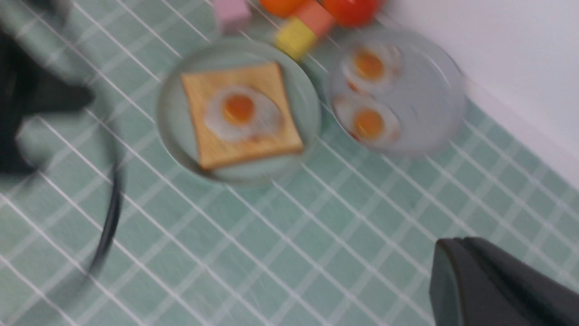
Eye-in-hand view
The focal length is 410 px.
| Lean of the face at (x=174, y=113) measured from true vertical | 86 deg |
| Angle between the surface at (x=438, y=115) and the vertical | 84 deg |
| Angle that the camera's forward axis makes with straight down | 20 deg |
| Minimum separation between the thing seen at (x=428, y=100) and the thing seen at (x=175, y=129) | 0.8 inches |
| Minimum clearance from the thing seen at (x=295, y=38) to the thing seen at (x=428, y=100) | 1.4 inches |
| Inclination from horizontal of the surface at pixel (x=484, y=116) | 0 deg |
